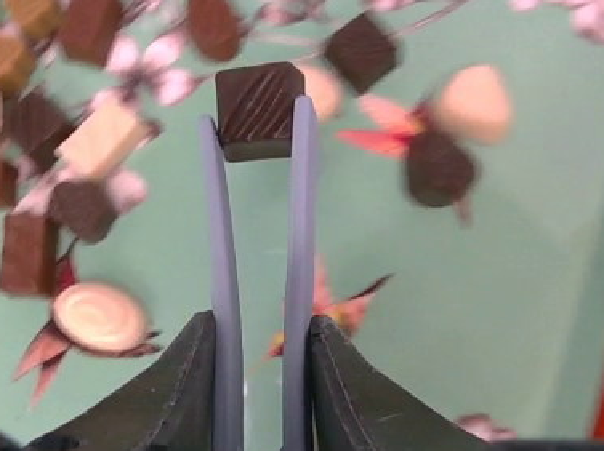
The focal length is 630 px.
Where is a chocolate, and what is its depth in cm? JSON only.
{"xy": [255, 96], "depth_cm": 18.4}
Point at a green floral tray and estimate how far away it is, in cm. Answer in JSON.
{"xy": [494, 315], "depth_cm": 25.7}
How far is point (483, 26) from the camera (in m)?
0.281
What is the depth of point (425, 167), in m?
0.254
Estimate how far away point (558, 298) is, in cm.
25.8
